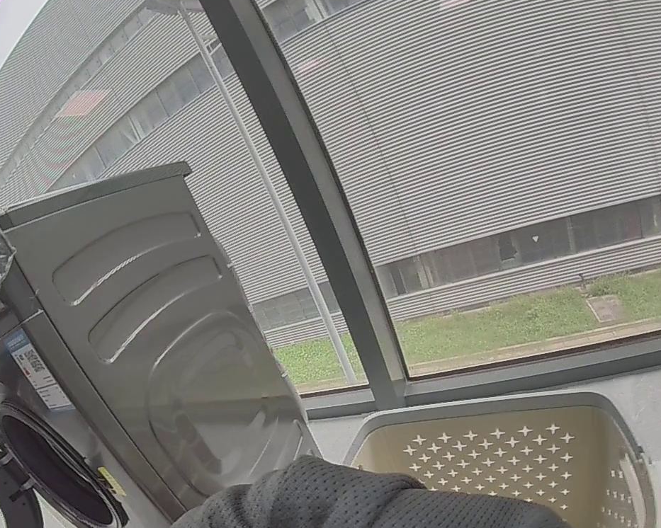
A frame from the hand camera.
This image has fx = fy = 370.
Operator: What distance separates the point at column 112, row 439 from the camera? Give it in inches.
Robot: ~13.4 inches
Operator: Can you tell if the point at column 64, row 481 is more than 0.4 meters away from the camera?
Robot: yes
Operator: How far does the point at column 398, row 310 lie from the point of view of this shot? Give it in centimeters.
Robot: ~106.9 centimeters
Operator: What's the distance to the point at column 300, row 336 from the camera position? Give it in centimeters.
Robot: ~116.3 centimeters
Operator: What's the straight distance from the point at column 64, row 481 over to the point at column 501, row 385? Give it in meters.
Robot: ~1.132 meters
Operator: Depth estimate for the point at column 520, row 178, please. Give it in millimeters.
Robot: ~888 millimeters
